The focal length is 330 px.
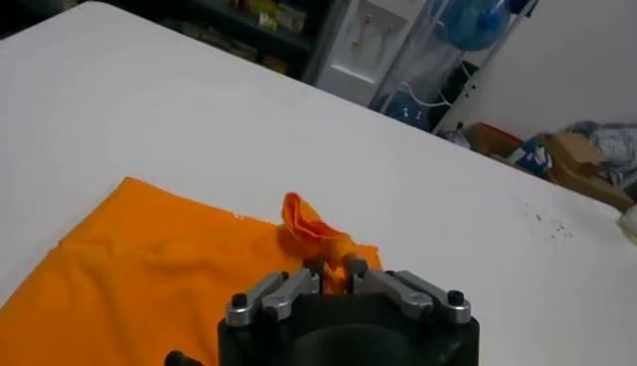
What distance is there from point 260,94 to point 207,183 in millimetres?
218

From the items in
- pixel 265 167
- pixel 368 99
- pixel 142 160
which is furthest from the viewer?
pixel 368 99

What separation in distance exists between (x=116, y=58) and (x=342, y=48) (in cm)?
123.2

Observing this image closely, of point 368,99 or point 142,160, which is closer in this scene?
point 142,160

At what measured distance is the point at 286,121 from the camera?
0.506 meters

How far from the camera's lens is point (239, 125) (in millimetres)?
457

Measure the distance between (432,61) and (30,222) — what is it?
202.2 centimetres

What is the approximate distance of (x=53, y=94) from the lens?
368 mm

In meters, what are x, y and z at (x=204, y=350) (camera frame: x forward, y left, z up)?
(0.244, 0.088, -0.124)

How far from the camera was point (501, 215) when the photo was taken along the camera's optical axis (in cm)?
56.2

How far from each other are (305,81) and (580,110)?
5.783 ft

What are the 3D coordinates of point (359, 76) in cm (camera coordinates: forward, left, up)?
(161.7, -18.9, 54.4)

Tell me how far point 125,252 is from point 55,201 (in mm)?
88

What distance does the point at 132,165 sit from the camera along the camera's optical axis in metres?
0.344

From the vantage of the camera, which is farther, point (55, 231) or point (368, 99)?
point (368, 99)

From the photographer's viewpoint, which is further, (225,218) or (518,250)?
(518,250)

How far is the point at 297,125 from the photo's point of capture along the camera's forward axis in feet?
1.667

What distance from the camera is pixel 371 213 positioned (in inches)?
17.21

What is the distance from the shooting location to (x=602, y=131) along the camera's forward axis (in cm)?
205.1

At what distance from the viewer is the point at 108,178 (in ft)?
1.061

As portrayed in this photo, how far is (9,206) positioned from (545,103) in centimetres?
250.3

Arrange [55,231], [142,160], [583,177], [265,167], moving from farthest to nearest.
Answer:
1. [583,177]
2. [265,167]
3. [142,160]
4. [55,231]

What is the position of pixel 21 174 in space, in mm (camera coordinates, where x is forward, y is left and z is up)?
(293, 272, 10)
